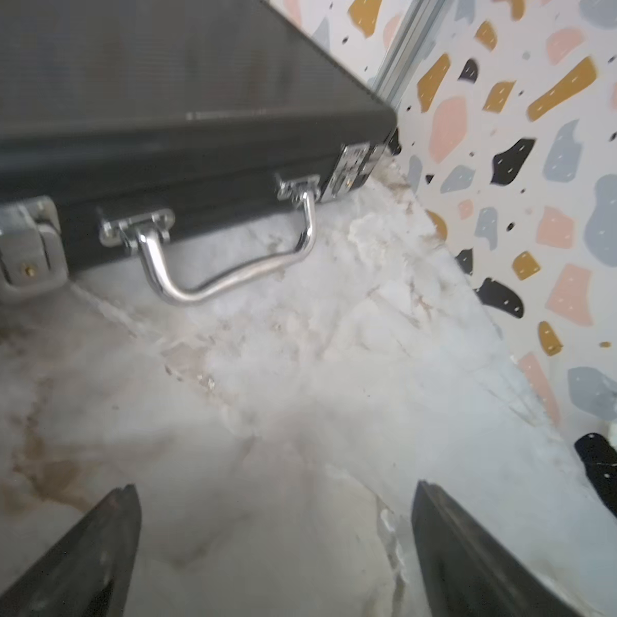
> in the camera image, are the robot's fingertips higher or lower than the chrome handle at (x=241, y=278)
Lower
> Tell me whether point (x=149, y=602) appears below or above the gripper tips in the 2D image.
Below
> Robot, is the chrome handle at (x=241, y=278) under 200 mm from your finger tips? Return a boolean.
True
